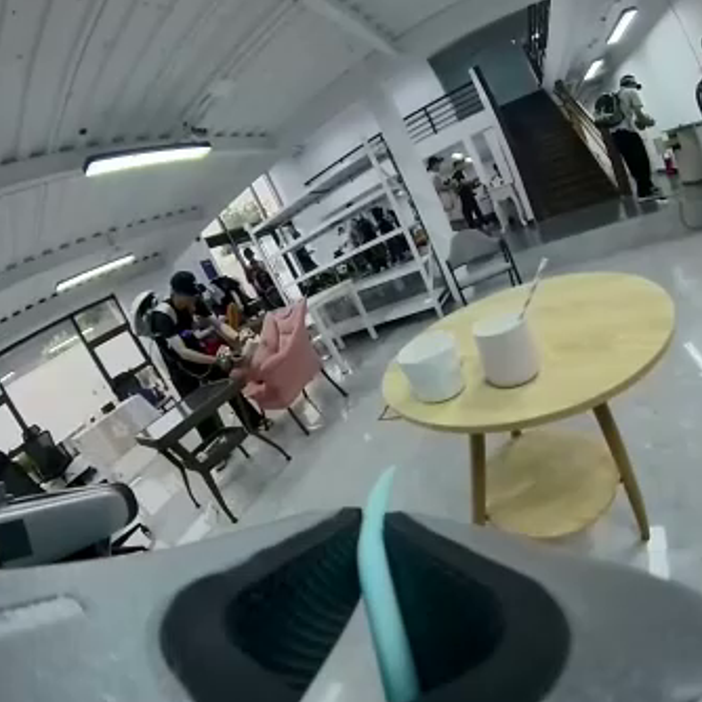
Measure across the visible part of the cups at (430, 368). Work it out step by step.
Actual span ≈ 8.6 cm
Edge pixels: (409, 380), (458, 355)
Apparent span = √((458 - 409)² + (380 - 355)²) = 55 px
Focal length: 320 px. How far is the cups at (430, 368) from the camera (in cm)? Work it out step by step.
Distance = focal length · actual span / apparent span = 320 · 8.6 / 55 = 50.0 cm
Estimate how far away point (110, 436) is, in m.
2.826
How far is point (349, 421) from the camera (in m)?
2.236
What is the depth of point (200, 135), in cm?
226.8
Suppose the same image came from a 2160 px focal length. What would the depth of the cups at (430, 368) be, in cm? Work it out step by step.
Distance = focal length · actual span / apparent span = 2160 · 8.6 / 55 = 337.7 cm
